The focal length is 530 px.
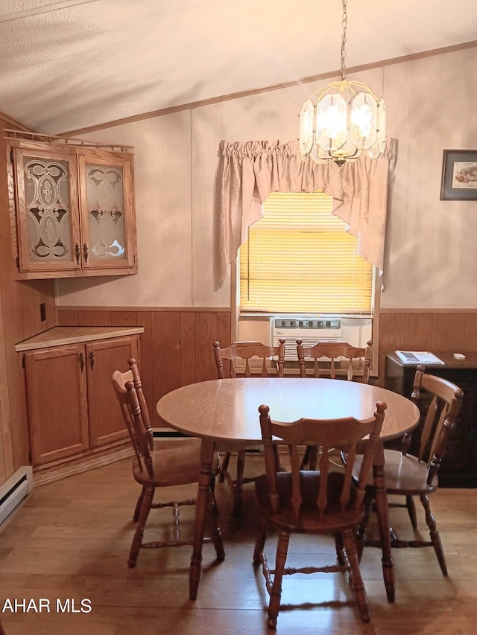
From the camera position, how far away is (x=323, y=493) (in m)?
1.99

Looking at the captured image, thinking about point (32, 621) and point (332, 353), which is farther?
point (332, 353)

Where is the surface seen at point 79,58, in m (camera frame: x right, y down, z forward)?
(-0.75, -1.23, 2.49)

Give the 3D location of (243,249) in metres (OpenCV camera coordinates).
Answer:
(0.03, -0.49, 3.77)

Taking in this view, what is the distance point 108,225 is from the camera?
3549mm

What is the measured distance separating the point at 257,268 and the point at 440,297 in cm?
130

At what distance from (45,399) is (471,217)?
3.05 m

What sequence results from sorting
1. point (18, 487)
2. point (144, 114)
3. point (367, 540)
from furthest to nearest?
point (144, 114)
point (18, 487)
point (367, 540)

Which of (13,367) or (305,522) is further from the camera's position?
(13,367)

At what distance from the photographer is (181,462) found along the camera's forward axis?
8.32 feet

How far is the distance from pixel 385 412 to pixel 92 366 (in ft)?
6.36

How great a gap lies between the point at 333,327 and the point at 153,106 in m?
1.94

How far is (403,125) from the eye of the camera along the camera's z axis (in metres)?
3.54

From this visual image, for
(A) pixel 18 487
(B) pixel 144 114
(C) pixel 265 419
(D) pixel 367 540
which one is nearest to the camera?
(C) pixel 265 419

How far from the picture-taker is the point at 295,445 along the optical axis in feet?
6.23

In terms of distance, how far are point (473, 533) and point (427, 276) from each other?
1692 millimetres

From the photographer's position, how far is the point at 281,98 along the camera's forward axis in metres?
3.56

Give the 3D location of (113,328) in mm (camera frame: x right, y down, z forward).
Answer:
(-869, 78, 3662)

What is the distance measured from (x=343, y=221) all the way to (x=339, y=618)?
2.45 m

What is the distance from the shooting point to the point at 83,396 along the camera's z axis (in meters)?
3.41

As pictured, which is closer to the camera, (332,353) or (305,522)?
(305,522)

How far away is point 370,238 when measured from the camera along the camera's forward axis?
3.58 metres

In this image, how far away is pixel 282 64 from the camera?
3201 millimetres
